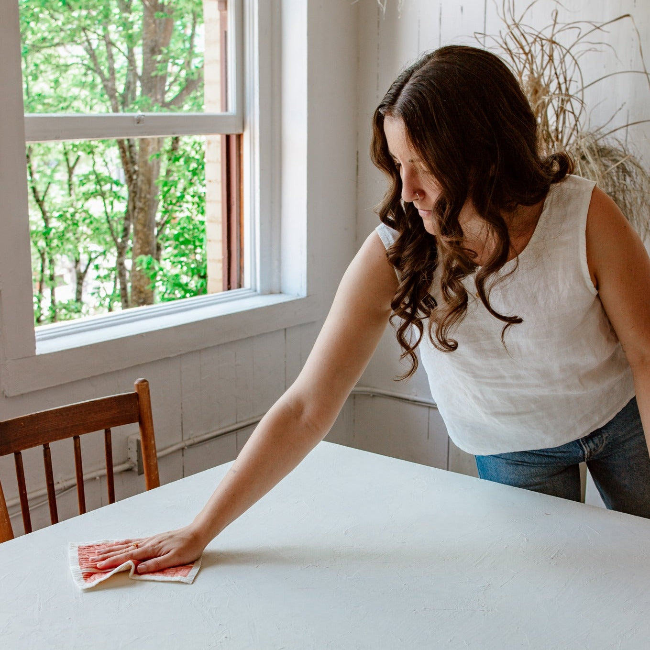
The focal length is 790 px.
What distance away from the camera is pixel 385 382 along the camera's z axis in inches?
122

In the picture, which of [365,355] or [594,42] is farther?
[594,42]

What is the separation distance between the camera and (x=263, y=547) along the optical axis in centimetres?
130

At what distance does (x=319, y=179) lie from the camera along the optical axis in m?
2.82

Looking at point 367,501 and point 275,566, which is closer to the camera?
point 275,566

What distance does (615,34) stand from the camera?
2.37m

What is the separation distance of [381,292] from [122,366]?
1.09 metres

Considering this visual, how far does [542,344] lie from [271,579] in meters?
0.61

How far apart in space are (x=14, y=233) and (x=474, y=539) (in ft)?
4.50

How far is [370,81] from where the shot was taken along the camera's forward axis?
291 centimetres

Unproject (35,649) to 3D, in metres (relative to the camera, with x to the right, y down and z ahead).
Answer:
(-0.38, 0.42, 1.02)

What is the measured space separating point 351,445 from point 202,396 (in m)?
0.92

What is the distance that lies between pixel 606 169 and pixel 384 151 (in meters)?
1.16

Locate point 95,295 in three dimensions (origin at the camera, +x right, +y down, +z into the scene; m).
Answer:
(-0.70, -0.09, 2.41)

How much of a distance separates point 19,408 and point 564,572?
55.5 inches

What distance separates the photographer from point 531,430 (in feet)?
4.84

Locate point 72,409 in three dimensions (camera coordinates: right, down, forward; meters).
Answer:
(-0.51, 0.17, 1.58)

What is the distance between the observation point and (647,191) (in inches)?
88.8

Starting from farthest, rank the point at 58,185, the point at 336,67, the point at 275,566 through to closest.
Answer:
the point at 336,67 → the point at 58,185 → the point at 275,566

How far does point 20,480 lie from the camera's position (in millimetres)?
1503

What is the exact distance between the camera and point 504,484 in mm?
1583

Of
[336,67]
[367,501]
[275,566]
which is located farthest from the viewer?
[336,67]

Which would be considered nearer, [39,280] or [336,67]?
[39,280]
